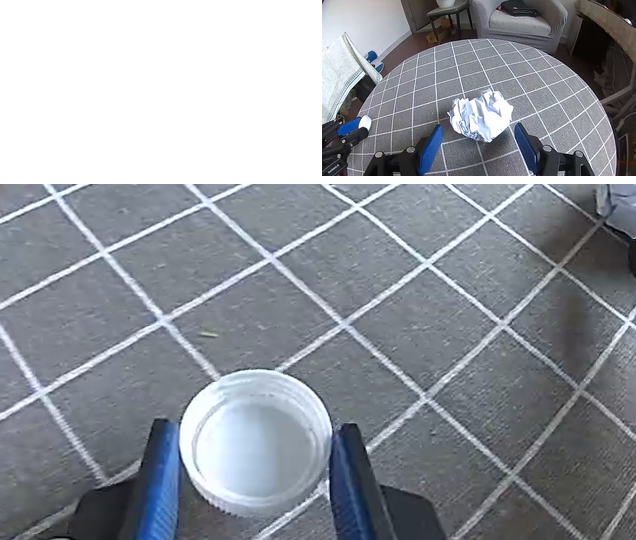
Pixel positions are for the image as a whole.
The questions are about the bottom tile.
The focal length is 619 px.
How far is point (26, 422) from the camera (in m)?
0.149
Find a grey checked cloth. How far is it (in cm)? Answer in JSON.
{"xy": [360, 223], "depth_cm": 20.8}
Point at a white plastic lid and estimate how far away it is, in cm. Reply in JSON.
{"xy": [257, 440], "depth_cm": 12.7}
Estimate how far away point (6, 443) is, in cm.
14.4
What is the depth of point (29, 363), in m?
0.161
